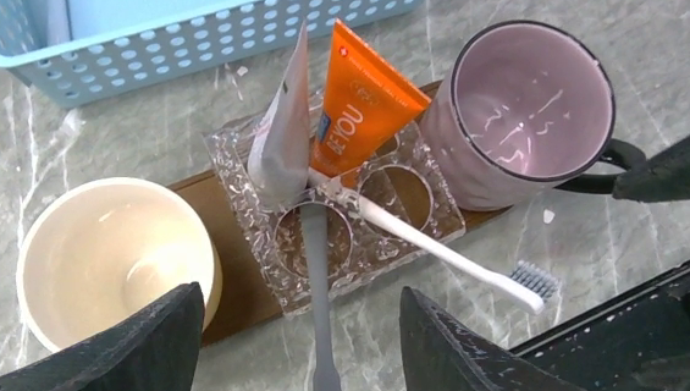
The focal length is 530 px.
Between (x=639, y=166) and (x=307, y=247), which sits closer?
(x=639, y=166)

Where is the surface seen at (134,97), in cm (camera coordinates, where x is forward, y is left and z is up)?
(36.5, 14.6, 6.8)

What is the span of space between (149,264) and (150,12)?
18.8 centimetres

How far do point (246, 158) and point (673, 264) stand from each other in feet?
1.084

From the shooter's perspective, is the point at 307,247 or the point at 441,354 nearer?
the point at 441,354

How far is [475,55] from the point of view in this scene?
0.297 m

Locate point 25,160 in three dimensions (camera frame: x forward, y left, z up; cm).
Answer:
(34.3, 21.4, 2.3)

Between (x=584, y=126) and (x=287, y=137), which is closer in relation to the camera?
(x=287, y=137)

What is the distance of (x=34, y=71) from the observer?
0.968 feet

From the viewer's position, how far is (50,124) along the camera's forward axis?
13.84 inches

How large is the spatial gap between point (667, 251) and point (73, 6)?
0.465m

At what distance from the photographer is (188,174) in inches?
14.10

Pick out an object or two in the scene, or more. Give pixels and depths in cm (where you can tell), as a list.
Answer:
- clear glass holder (418, 202)
- purple mug (528, 105): 34.1 cm
- grey tube (282, 137): 19.3 cm
- orange toothpaste (355, 105): 23.0 cm
- brown tray (239, 295): 31.9 cm
- cream mug (111, 258): 27.6 cm

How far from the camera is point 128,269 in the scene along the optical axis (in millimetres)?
298

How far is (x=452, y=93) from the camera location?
0.274 meters

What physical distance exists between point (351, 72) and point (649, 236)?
30.0cm

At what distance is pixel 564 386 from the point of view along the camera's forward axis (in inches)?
3.22

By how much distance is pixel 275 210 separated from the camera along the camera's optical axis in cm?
25.4
